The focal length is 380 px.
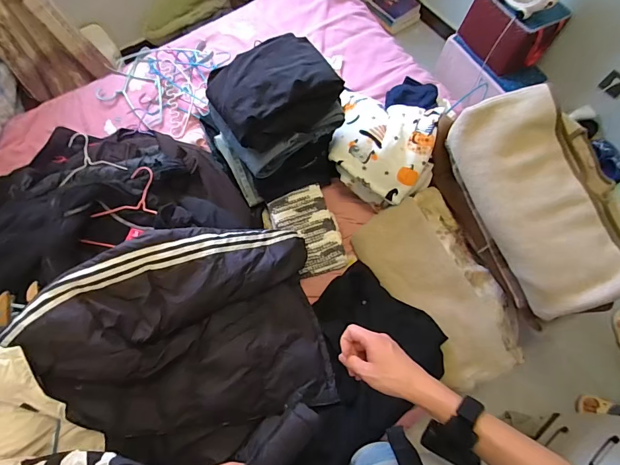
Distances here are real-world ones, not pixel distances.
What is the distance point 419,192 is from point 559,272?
40.0cm

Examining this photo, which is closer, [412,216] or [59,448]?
[59,448]

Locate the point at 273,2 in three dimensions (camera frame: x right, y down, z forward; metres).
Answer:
(-0.147, -0.935, 1.534)

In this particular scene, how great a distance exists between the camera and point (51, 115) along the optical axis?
1291 millimetres

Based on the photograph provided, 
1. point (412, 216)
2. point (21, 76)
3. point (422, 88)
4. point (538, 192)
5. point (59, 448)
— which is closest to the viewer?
point (59, 448)

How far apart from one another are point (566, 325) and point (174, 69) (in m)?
1.785

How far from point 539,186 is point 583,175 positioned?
12.0 centimetres

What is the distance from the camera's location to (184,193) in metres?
1.050

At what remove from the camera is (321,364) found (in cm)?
89.0

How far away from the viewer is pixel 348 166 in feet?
3.388

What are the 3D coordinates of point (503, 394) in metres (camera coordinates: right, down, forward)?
(0.721, 0.605, 1.406)

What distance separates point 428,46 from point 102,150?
6.398 ft

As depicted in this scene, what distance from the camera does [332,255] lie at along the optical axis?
3.485 ft

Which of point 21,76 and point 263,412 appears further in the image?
point 21,76

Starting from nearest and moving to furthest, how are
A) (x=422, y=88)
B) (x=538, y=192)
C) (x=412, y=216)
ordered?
(x=538, y=192), (x=412, y=216), (x=422, y=88)

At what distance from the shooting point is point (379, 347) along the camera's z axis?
1.658 feet

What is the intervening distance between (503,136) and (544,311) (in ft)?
1.373

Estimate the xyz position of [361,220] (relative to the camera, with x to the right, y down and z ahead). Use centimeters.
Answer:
(15.6, -3.5, 114.4)

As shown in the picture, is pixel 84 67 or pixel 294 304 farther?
pixel 84 67

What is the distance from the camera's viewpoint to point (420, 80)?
1.385 metres

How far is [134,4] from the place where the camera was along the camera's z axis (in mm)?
1931

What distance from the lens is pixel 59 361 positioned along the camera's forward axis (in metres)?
0.709

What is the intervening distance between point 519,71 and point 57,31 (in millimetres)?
1905
